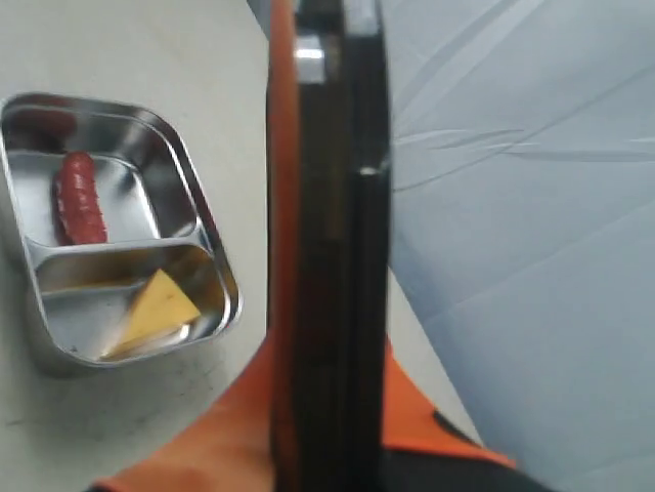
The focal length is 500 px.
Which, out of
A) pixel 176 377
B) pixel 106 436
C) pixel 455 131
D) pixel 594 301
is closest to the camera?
pixel 106 436

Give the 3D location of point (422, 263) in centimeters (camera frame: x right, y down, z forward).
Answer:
(13.7, 5.6, 71.9)

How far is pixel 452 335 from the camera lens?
0.698m

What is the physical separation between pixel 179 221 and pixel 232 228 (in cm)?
9.5

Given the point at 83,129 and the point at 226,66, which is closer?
the point at 83,129

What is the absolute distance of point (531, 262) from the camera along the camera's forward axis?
62.2 cm

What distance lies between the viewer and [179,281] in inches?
17.18

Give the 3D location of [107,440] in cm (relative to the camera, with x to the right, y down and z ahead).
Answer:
(-14.9, 14.8, 34.9)

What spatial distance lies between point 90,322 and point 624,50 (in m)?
0.581

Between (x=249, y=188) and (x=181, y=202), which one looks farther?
(x=249, y=188)

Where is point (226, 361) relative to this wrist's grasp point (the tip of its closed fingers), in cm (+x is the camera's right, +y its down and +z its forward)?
(-8.7, 8.9, 32.7)

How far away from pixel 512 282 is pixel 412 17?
38.0cm

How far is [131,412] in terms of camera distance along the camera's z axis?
36.9 cm

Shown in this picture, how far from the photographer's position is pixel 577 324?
0.596m

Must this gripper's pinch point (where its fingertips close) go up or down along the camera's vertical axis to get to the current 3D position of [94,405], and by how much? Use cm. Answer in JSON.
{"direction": "down", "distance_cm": 9.3}

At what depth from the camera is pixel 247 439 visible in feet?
0.231

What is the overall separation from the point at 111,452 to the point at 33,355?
3.30 inches

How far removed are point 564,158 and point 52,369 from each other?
0.550 metres

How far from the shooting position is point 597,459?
0.596 meters

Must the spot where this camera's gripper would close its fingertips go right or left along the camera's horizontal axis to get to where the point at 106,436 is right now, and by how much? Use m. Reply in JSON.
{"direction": "left", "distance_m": 0.150}

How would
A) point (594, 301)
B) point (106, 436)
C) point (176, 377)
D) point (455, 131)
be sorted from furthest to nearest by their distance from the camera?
point (455, 131)
point (594, 301)
point (176, 377)
point (106, 436)

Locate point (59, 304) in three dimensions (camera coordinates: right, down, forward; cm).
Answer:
(-19.4, 5.9, 37.1)

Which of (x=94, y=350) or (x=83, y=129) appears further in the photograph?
(x=83, y=129)

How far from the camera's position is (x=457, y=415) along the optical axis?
2.132ft

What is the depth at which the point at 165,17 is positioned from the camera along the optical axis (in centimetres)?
65.4

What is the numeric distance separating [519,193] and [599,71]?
0.158 meters

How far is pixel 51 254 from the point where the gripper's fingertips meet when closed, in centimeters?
28.3
